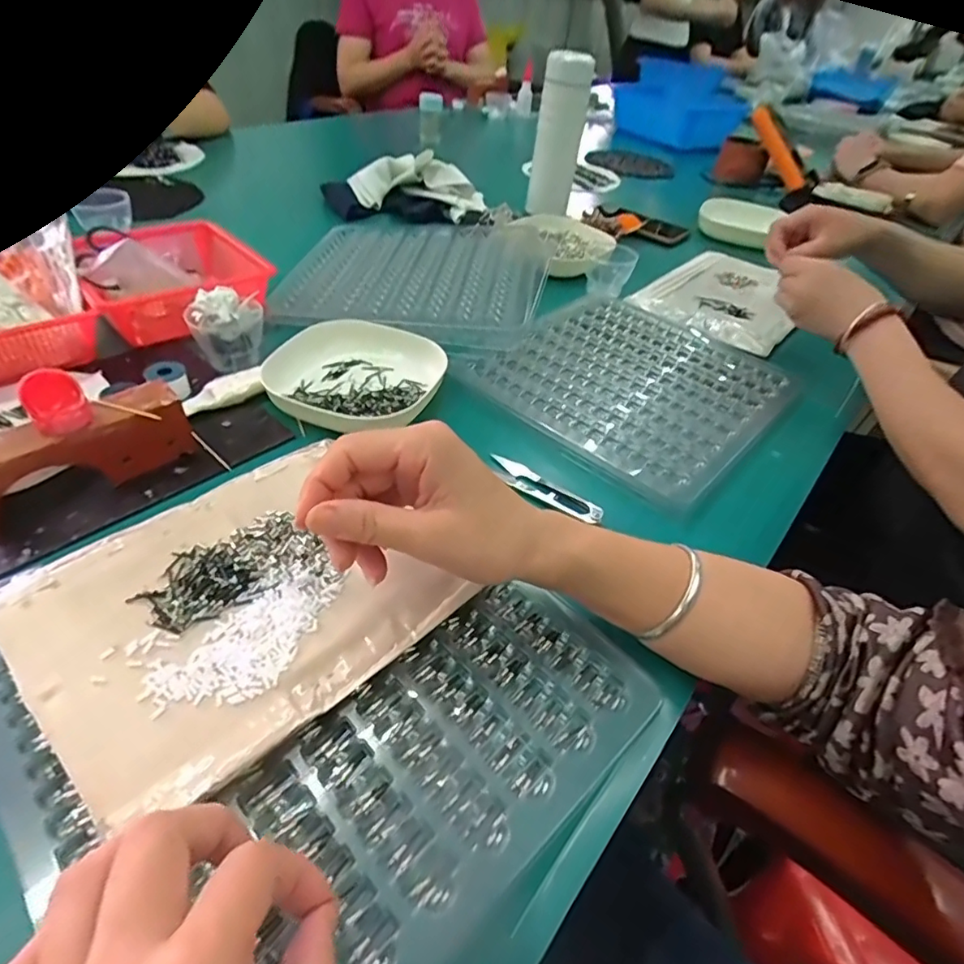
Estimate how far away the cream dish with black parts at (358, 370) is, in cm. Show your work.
Endpoints: (269, 354), (432, 398)
Actual span ~ 15.0 cm
Span in pixels = sqrt((432 - 269)**2 + (398 - 354)**2) = 169 px
Focal length ~ 560 px
Depth = focal length * actual span / span in pixels = 560 * 15.0 / 169 = 49.7 cm
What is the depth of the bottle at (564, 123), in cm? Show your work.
Endpoints: (573, 50), (547, 213)
Actual span ~ 25.2 cm
Span in pixels = sqrt((573 - 547)**2 + (213 - 50)**2) = 165 px
Depth = focal length * actual span / span in pixels = 560 * 25.2 / 165 = 85.5 cm
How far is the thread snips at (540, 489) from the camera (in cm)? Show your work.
Endpoints: (491, 457), (602, 519)
Actual span ~ 9.8 cm
Span in pixels = sqrt((602 - 491)**2 + (519 - 457)**2) = 127 px
Depth = focal length * actual span / span in pixels = 560 * 9.8 / 127 = 43.2 cm
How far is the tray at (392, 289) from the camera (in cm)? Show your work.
Endpoints: (276, 286), (540, 296)
Actual span ~ 30.8 cm
Span in pixels = sqrt((540 - 276)**2 + (296 - 286)**2) = 264 px
Depth = focal length * actual span / span in pixels = 560 * 30.8 / 264 = 65.3 cm
